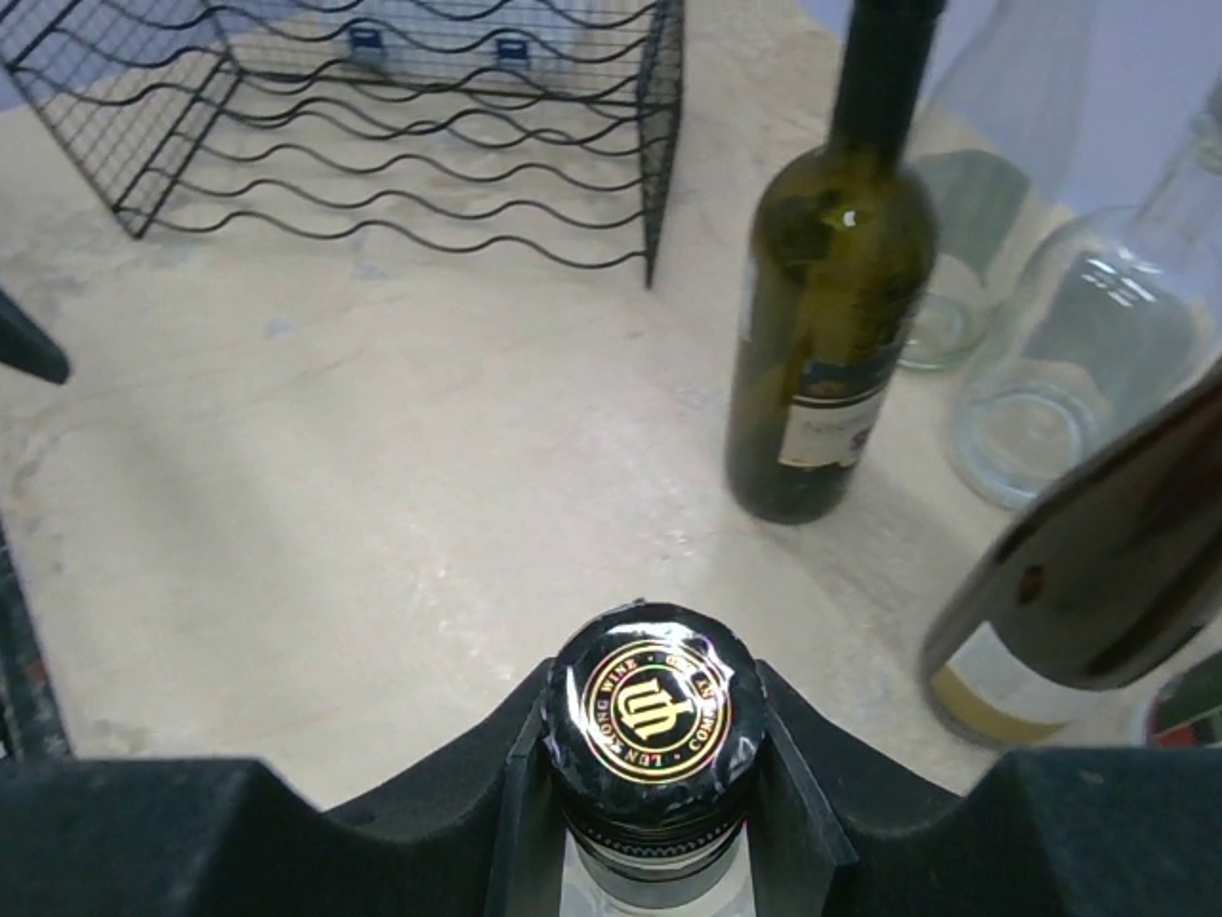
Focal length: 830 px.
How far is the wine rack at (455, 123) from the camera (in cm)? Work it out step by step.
Actual span ≈ 48.0 cm
Edges: (58, 141), (676, 141)
Span in pixels = 676 - 58 = 618 px
Depth = focal length × actual span / span in pixels = 830 × 48.0 / 618 = 64.5 cm
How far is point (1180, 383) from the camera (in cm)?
37.9
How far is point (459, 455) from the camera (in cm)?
48.8
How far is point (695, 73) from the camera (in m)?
0.69
